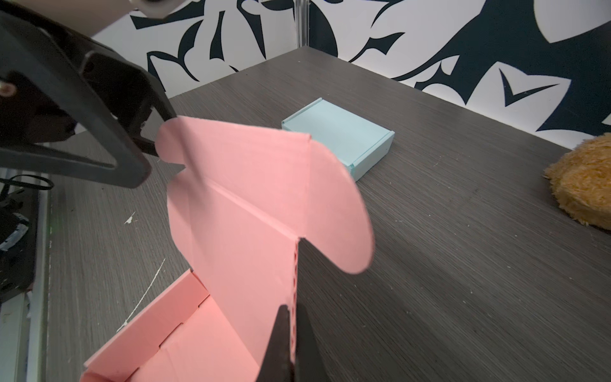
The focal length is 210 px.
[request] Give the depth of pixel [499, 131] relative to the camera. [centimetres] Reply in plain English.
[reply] The distance between the lens and pixel [499, 131] is 37.9 cm.
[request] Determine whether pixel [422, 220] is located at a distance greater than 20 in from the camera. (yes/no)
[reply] No.
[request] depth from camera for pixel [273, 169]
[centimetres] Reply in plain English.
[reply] The estimated depth of pixel [273, 169] from the camera is 8.6 cm.
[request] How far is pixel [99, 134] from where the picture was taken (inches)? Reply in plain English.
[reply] In camera coordinates, pixel [99, 134] has a depth of 4.4 in.
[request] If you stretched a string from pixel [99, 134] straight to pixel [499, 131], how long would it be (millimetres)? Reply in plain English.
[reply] A string stretched from pixel [99, 134] to pixel [499, 131] would measure 544 mm.
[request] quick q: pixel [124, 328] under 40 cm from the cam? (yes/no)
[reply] Yes.
